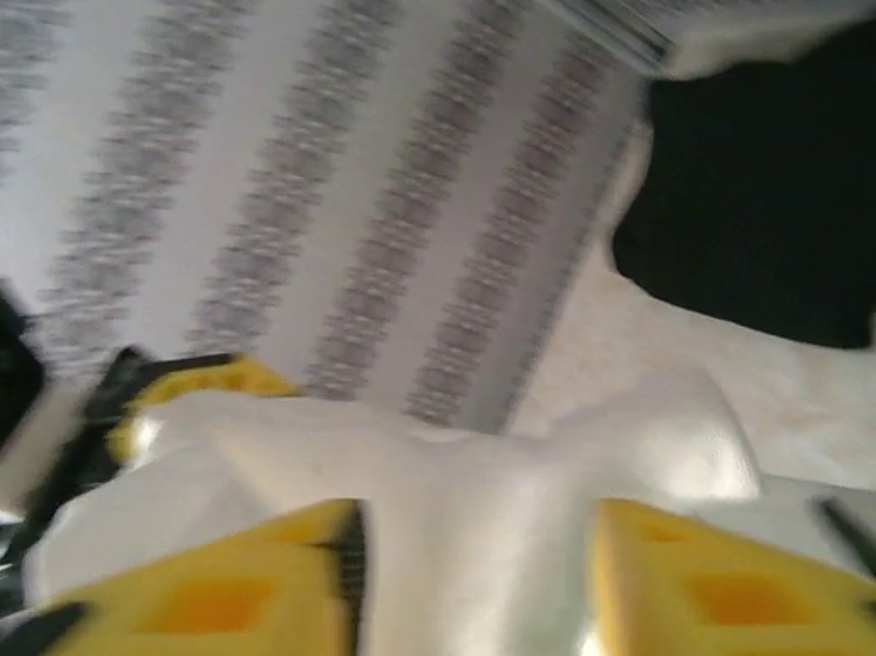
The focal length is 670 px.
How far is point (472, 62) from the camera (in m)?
0.751
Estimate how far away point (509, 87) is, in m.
0.778
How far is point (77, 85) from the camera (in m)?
0.594
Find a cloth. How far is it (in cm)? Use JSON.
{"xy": [798, 179], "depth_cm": 51.7}
